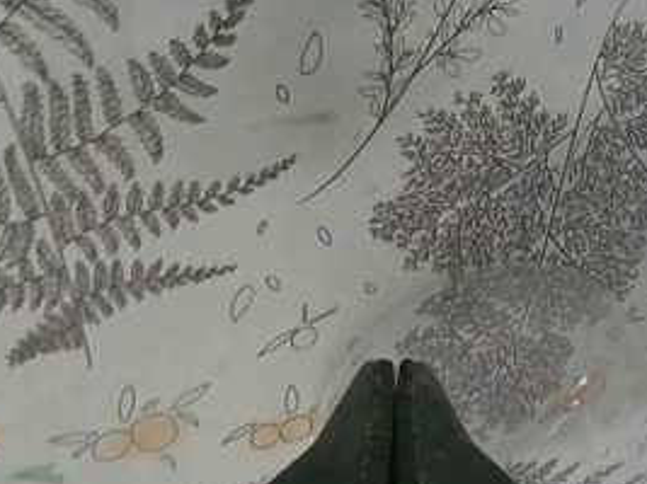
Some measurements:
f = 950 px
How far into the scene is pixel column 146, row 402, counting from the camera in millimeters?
about 219 mm
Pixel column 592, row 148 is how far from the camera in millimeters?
about 217 mm
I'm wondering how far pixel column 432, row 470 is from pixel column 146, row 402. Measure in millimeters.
about 134 mm
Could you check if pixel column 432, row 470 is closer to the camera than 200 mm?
yes
